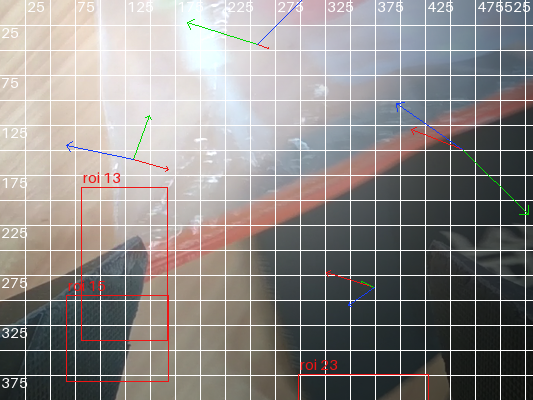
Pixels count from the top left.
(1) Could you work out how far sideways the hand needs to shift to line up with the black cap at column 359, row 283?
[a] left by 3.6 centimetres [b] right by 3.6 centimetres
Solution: b
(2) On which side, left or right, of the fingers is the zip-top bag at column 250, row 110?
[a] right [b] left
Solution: b
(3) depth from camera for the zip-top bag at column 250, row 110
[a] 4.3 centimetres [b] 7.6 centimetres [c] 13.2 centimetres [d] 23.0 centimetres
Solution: d
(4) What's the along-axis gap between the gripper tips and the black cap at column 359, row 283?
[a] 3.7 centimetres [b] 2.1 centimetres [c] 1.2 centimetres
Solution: a
